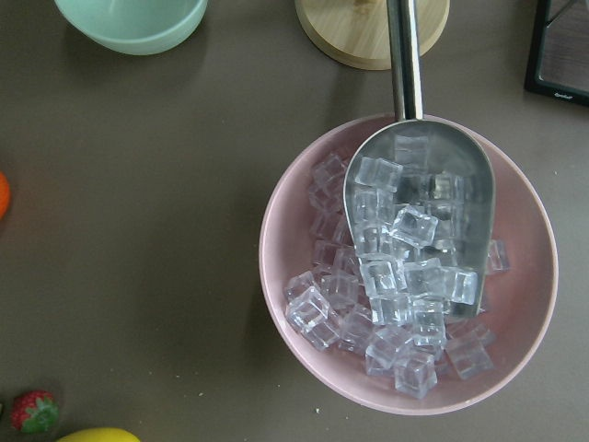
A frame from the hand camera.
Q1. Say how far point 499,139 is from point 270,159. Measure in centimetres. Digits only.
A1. 21.7

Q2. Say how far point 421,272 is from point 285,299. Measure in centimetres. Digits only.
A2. 10.0

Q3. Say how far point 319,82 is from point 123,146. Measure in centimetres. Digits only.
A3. 19.2

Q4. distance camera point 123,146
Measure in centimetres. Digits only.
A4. 39.1

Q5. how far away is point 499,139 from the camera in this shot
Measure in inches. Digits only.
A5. 15.8

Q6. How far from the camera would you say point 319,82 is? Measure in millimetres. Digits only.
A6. 406

